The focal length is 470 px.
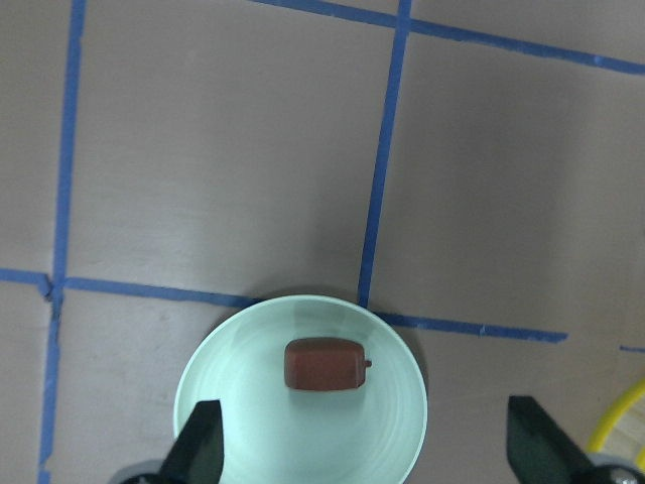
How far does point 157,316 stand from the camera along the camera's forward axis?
1.351 feet

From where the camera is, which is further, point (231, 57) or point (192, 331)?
point (192, 331)

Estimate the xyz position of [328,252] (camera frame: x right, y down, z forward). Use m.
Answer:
(0.003, 0.008, 0.418)

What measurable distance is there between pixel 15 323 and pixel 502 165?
45.0 centimetres

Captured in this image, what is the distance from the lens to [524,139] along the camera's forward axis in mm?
424

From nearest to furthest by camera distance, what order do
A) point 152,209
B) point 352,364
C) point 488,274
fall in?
point 352,364 → point 152,209 → point 488,274

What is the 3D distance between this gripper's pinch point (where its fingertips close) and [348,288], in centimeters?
26.3

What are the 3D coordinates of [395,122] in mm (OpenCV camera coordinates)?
(62, -106, 410)

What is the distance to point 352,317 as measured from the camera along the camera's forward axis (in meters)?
0.410

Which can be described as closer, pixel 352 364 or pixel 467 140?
pixel 352 364

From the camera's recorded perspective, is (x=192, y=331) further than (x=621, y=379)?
No

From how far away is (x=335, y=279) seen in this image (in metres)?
0.421

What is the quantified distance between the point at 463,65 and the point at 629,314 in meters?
0.292

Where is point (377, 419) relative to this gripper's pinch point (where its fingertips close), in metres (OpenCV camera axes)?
(0.036, 0.106, 0.273)

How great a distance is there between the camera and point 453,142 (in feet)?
1.370

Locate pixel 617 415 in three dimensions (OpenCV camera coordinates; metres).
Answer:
(0.277, 0.163, 0.442)

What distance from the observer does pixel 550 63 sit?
415 mm

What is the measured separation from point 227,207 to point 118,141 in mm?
104

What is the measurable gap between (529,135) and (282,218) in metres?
0.236

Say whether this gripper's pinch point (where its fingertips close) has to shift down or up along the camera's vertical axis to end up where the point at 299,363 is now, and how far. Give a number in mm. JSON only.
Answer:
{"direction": "down", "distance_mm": 38}

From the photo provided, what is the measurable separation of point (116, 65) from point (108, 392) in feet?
0.926

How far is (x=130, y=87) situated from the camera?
15.16 inches

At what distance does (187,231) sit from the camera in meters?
0.405

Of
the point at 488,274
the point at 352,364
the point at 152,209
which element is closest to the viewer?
the point at 352,364

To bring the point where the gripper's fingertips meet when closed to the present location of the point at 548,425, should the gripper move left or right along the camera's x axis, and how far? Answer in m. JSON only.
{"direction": "right", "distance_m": 0.048}

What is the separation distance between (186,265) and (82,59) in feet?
0.615

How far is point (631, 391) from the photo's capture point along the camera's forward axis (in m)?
0.450
